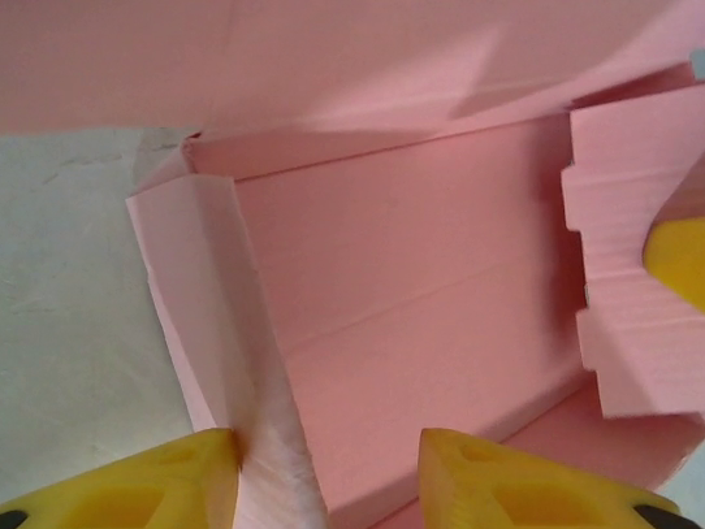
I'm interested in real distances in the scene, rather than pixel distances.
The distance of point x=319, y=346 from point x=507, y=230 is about 0.078 meters.
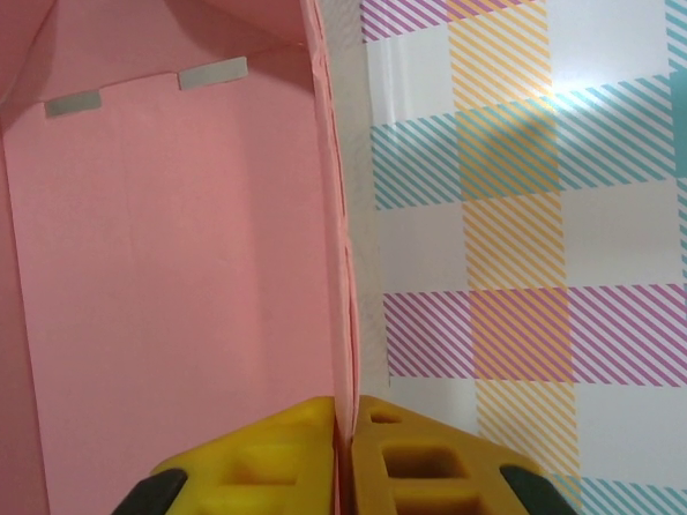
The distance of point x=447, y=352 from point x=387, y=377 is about 0.066 meters.
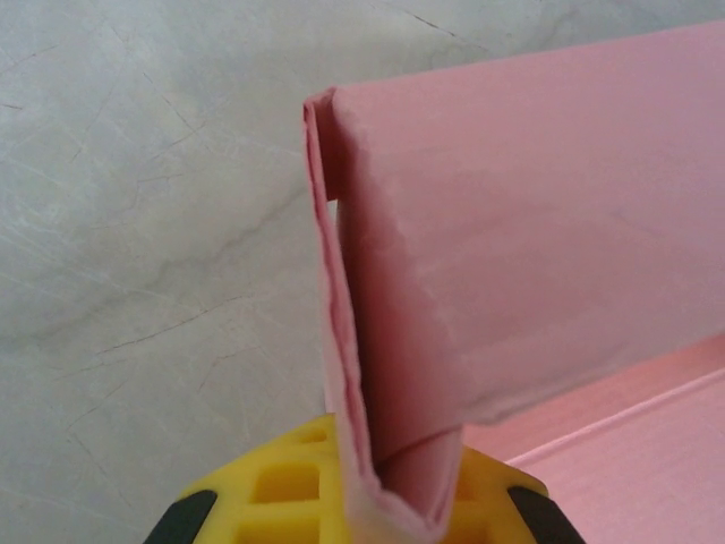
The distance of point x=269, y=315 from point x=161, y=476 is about 0.052 meters.
